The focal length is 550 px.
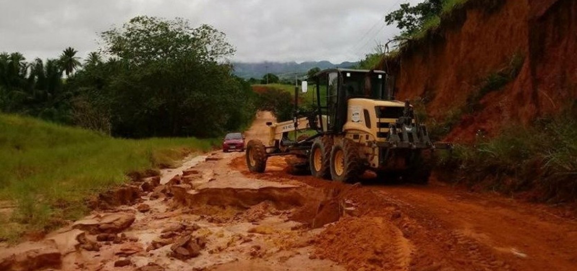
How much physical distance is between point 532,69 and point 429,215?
5.69 m

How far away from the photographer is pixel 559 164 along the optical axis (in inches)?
359

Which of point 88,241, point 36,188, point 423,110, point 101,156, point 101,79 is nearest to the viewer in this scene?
point 88,241

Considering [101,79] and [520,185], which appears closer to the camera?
[520,185]

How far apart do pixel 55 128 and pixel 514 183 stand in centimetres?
2684

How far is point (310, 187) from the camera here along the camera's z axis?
12.3m

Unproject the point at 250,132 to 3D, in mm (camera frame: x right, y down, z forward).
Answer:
(-4836, -431, 69125)

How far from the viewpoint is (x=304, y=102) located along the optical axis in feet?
55.1

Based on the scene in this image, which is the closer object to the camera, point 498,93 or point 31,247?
point 31,247

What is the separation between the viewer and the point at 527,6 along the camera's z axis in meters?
14.7

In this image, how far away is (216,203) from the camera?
509 inches

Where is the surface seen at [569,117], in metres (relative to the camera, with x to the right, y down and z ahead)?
(5.24, -0.34, 10.25)

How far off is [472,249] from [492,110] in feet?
27.3

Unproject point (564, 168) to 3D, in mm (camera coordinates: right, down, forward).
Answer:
(4533, 536, 9016)

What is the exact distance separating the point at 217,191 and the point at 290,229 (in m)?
3.14

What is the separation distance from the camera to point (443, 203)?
1010cm

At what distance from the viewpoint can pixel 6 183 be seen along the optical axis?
14.9m

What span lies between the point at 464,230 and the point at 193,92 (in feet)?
123

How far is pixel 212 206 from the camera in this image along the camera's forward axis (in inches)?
508

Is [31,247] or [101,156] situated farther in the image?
[101,156]

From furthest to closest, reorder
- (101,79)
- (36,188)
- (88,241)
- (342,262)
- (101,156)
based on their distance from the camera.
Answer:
(101,79), (101,156), (36,188), (88,241), (342,262)

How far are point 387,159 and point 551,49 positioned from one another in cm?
441

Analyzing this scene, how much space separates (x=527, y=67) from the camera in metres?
12.7
